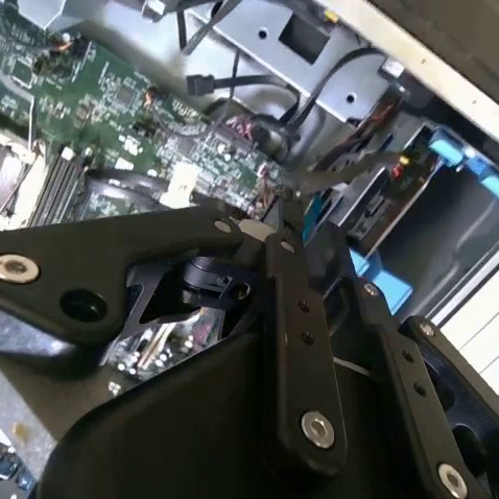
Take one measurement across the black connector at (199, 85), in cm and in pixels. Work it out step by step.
True size ≈ 1.9 cm
Edge pixels: (187, 85), (215, 85)
Size in the image = 215 - 187 = 28 px
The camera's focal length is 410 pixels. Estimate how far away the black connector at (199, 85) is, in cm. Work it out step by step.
Depth = focal length · true size / size in the image = 410 · 1.9 / 28 = 27.8 cm
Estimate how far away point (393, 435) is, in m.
0.074
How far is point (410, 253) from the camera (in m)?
0.284
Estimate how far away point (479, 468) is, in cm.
8.7
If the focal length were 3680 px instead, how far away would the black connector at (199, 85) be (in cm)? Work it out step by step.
Depth = focal length · true size / size in the image = 3680 · 1.9 / 28 = 249.7 cm
